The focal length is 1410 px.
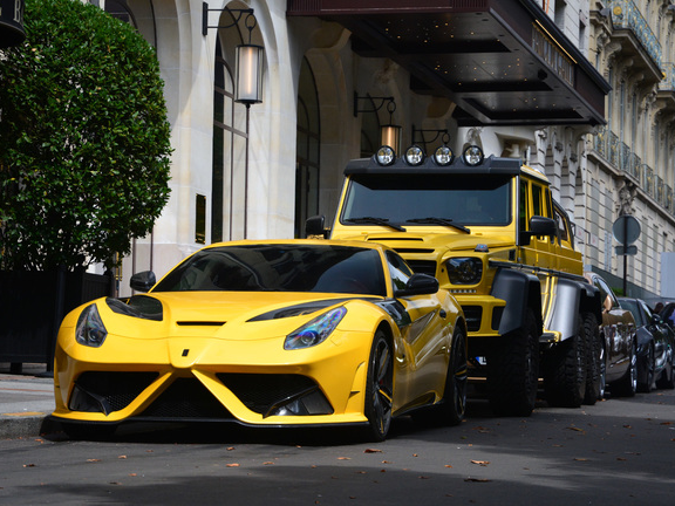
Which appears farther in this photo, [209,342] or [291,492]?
[209,342]

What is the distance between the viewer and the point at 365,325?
28.3ft

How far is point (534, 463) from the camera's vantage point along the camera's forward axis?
8.14 m

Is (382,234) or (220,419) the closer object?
(220,419)

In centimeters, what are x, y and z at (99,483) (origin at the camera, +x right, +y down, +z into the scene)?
(-113, 109, 668)

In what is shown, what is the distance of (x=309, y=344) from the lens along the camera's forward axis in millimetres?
8359

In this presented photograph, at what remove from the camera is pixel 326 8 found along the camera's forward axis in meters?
22.0

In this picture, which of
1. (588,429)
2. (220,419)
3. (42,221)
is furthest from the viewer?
(42,221)

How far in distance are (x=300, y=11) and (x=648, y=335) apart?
7408mm

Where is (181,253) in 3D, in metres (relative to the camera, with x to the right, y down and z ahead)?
(-2.08, 0.01, 18.72)

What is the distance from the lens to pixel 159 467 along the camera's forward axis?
7358 millimetres

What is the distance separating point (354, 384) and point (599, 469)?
152 cm

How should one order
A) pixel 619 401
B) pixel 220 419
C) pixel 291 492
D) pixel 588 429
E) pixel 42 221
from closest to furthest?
pixel 291 492, pixel 220 419, pixel 588 429, pixel 42 221, pixel 619 401

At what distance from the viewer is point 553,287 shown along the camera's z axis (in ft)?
45.2

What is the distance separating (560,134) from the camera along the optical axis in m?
42.9

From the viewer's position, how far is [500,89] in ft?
91.0

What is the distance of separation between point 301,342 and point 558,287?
5.96 m

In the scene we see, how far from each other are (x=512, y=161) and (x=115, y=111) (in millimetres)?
3896

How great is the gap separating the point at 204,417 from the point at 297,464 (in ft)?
3.18

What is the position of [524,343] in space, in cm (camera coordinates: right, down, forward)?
(161, 78, 1215)

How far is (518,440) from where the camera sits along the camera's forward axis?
967 cm

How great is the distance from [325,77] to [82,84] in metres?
12.9

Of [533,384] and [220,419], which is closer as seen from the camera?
[220,419]
